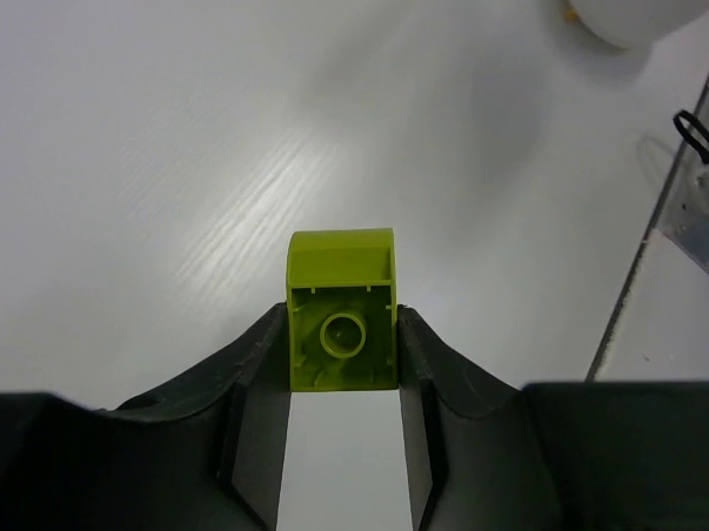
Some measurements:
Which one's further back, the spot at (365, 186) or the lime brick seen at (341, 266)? the spot at (365, 186)
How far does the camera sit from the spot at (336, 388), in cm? 13.3 centimetres
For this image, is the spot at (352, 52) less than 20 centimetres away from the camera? no
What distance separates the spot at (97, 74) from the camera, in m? 0.294 metres
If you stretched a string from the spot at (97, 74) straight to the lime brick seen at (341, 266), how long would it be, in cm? 25.7 centimetres
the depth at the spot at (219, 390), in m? 0.081 metres
